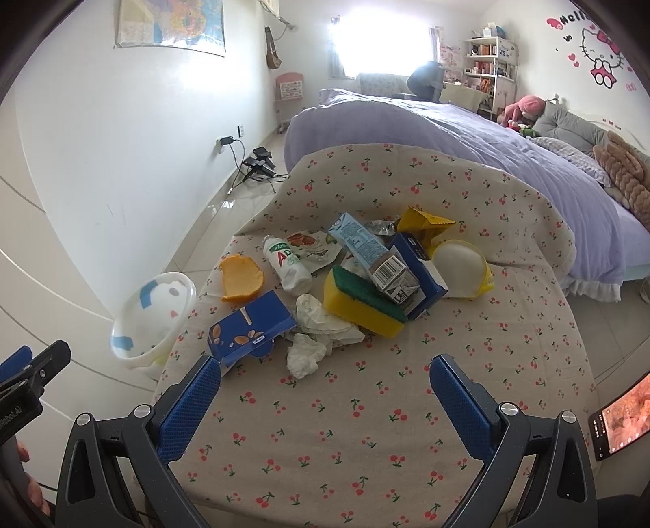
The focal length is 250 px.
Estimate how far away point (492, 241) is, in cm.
32.8
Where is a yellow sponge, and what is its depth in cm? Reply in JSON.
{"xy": [350, 297], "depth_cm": 23.2}
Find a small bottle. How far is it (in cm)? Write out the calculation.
Pixel: (294, 275)
Opposite edges: (276, 272), (297, 257)
Size in pixels = √((297 - 276)² + (272 - 257)²) = 26 px
Actual size ≈ 3.4 cm
Distance = focal length × actual size / size in pixels = 250 × 3.4 / 26 = 32.7 cm
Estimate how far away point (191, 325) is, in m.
0.298
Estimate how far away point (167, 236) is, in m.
0.794
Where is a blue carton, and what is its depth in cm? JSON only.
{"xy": [249, 330], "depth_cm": 26.7}
